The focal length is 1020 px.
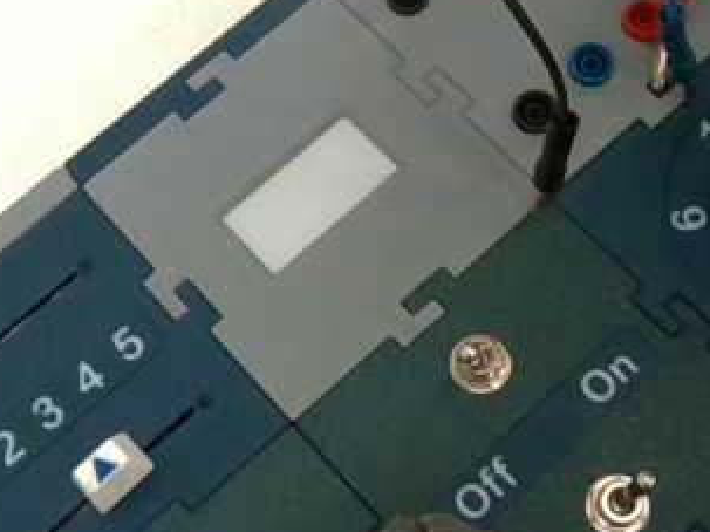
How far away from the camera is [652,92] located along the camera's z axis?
31.1 centimetres

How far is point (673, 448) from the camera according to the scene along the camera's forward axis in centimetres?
27.3

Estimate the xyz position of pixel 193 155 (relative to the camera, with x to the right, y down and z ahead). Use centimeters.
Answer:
(-4.9, -3.3, 31.7)

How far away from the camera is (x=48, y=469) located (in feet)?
0.931

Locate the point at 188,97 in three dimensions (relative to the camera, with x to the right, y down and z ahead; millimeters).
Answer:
(-52, -52, 324)

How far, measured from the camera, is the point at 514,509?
0.270 metres

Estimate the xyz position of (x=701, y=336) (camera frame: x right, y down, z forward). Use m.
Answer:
(0.097, 0.020, 0.284)

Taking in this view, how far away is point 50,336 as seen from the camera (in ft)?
0.981

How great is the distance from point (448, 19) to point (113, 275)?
13.0 cm

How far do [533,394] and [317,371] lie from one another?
6.1 centimetres

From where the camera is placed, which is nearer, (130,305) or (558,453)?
(558,453)

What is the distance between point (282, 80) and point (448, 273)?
8.2 cm

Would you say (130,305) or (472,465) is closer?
(472,465)

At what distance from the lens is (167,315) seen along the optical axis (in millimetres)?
298

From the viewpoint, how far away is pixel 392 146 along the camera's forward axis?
31.2 centimetres

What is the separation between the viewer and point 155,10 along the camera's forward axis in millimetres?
438

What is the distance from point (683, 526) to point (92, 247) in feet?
0.616

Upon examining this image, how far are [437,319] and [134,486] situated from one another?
9.7cm

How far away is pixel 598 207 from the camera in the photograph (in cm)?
30.0

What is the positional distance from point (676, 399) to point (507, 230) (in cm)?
6.8
